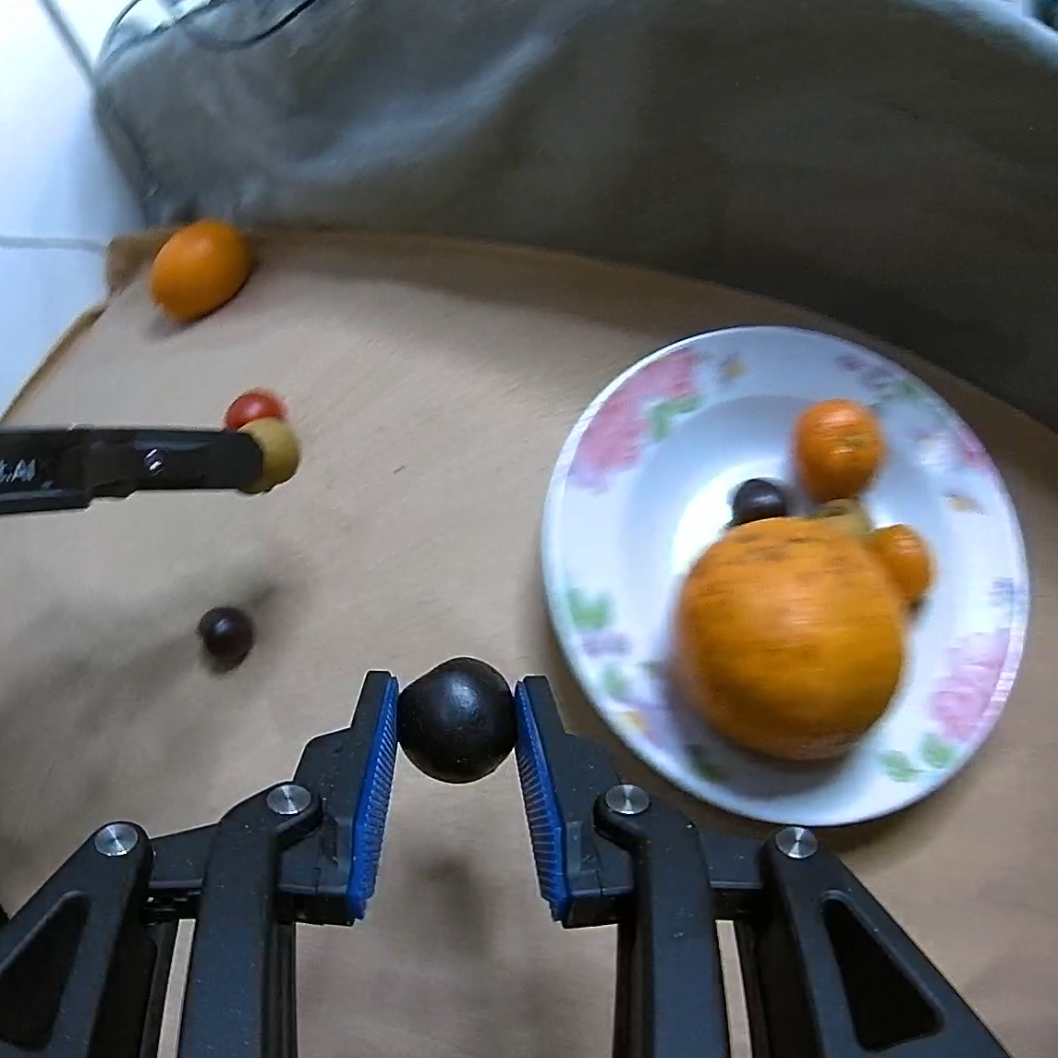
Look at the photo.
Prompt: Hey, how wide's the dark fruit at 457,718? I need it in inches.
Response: 1.0 inches

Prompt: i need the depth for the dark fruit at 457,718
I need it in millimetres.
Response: 108 millimetres

